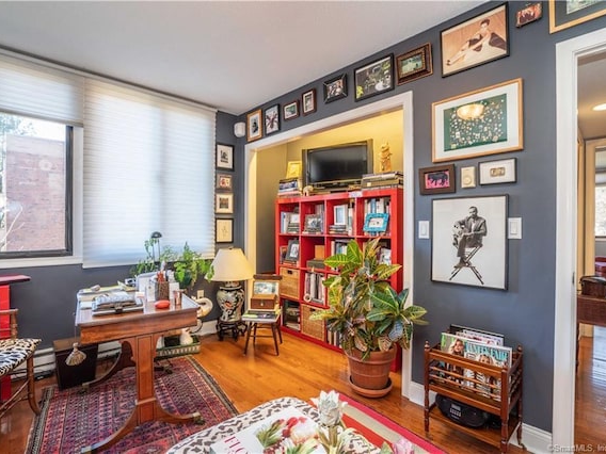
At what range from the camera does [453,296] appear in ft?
6.93

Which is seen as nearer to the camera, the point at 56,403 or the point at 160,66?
the point at 56,403

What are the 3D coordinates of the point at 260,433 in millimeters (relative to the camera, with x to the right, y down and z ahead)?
(-144, 697, 1016)

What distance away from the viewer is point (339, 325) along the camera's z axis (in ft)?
7.62

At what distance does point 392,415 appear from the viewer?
2082 millimetres

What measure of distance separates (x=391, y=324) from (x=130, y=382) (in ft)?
7.06

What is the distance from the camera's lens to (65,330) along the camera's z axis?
8.71ft

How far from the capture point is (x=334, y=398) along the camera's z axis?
949 mm

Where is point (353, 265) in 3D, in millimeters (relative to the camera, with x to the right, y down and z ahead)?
(391, 304, 2359)

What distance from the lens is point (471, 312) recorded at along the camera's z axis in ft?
6.67

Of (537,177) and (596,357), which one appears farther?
(596,357)

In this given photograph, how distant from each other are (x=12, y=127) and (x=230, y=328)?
2.79 meters

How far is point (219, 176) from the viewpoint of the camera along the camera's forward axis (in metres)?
3.73

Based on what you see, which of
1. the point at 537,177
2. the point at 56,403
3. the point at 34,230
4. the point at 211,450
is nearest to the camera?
the point at 211,450

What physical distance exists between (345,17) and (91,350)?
3.13m

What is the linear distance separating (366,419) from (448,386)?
0.54 metres

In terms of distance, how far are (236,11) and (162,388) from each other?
280 cm

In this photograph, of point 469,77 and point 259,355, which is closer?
point 469,77

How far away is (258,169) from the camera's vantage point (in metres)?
4.11

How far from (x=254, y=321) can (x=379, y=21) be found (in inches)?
107

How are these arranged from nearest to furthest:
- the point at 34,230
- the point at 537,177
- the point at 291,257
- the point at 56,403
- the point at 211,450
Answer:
the point at 211,450, the point at 537,177, the point at 56,403, the point at 34,230, the point at 291,257

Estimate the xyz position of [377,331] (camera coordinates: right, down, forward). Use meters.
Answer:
(0.53, 0.76, 2.20)

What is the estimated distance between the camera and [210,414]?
2039 millimetres
